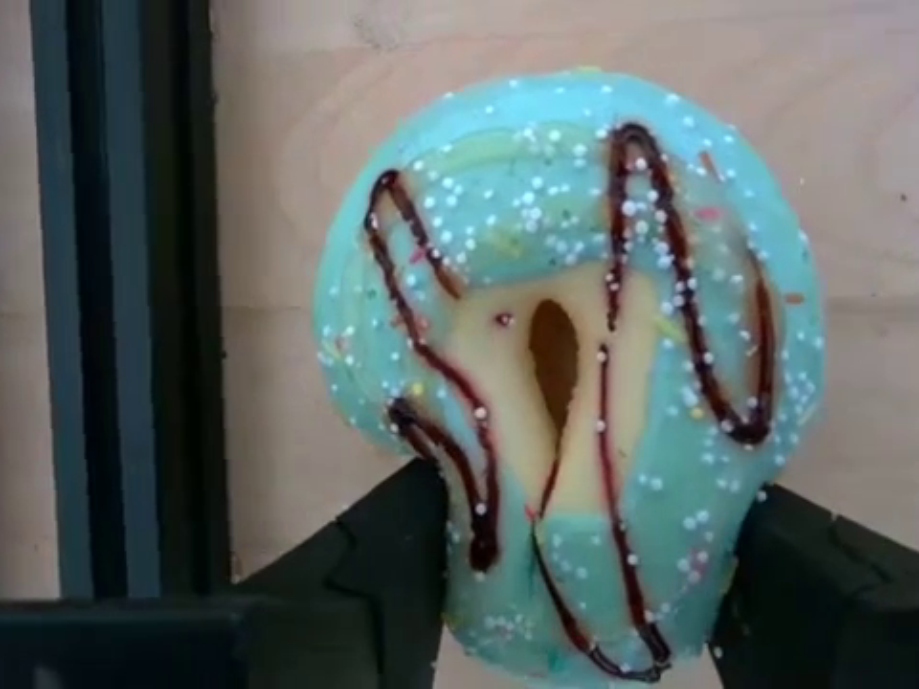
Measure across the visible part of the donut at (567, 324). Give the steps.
Physical span ≈ 6.0 cm
Edges: (415, 456), (809, 254)
Span in pixels = √((809 - 415)² + (456 - 254)²) = 443 px
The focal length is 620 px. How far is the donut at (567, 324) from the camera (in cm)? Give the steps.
Depth = focal length × physical span / span in pixels = 620 × 6.0 / 443 = 8.4 cm
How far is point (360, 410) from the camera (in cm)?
9.1
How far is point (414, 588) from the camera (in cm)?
7.3
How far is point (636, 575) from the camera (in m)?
0.076
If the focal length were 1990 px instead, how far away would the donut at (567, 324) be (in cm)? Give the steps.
Depth = focal length × physical span / span in pixels = 1990 × 6.0 / 443 = 27.0 cm
